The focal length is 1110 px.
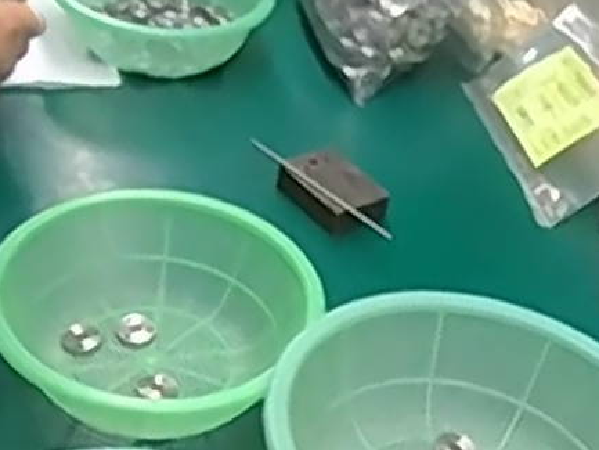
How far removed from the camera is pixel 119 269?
607mm

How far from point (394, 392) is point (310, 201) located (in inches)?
7.55

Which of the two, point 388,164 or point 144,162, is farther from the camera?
point 388,164

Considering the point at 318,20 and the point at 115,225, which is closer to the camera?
the point at 115,225

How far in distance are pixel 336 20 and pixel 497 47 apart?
129 millimetres

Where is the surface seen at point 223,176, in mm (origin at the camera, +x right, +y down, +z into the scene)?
(-53, -34, 774)

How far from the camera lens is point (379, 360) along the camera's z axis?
561 mm

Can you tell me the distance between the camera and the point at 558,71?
80.8 cm

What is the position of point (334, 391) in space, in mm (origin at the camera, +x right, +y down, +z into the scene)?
(17, 83, 547)

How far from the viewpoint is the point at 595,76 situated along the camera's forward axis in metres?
0.78

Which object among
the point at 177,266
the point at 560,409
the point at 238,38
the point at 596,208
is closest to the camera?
the point at 560,409

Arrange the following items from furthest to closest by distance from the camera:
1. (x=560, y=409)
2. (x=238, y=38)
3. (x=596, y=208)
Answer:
(x=238, y=38), (x=596, y=208), (x=560, y=409)

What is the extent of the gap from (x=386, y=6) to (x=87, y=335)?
0.38 m

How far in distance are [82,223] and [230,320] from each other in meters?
0.10

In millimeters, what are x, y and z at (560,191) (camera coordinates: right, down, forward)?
(173, -22, 744)

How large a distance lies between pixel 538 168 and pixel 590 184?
0.150ft

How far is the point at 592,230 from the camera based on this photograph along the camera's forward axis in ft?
2.35

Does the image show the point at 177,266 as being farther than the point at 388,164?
No

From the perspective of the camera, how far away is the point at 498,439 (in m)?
0.56

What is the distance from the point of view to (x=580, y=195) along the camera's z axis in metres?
0.73

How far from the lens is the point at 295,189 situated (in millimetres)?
712

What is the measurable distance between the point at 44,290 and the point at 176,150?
8.37 inches

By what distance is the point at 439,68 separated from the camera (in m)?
0.90
